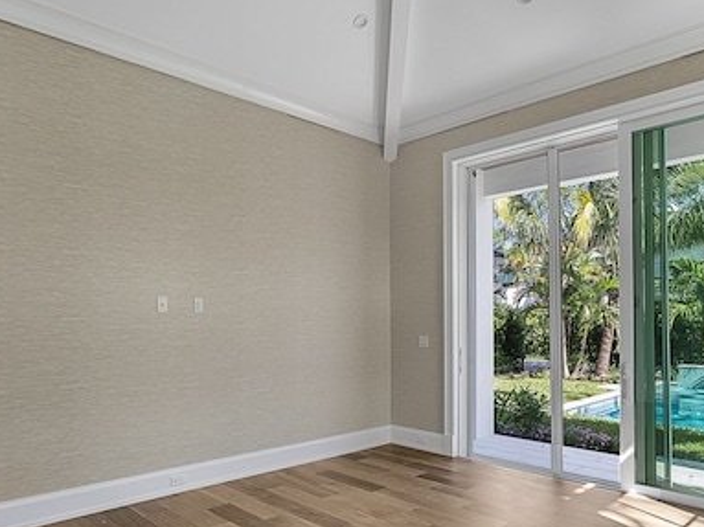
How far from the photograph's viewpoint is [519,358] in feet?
16.4

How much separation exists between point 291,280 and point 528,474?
269cm

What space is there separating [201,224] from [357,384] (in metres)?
2.25

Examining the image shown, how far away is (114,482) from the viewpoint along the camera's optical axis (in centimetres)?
361

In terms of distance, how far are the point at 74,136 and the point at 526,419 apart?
451cm

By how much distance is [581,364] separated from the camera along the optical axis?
458cm

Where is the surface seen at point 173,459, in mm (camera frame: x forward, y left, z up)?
(3927, 1363, -1516)

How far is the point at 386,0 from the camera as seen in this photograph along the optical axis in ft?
14.1

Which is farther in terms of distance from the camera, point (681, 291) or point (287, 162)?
point (287, 162)

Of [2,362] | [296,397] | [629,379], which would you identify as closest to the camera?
[2,362]

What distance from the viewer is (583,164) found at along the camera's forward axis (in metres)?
4.59

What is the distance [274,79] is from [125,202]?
1718 millimetres

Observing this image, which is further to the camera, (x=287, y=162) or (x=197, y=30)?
(x=287, y=162)

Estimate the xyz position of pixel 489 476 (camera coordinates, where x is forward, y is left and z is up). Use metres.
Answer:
(4.25, -1.16, -1.80)

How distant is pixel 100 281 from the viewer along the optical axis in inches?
146

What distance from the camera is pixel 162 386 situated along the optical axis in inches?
155

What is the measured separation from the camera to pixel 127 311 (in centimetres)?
381

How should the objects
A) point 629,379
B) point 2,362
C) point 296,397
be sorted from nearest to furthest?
point 2,362 < point 629,379 < point 296,397

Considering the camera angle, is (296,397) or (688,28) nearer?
(688,28)

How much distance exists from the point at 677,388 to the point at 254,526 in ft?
10.2

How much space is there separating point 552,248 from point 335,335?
216 centimetres

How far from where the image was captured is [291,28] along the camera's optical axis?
14.1ft

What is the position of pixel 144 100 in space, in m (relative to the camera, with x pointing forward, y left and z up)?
(4.07, 1.54, 1.19)
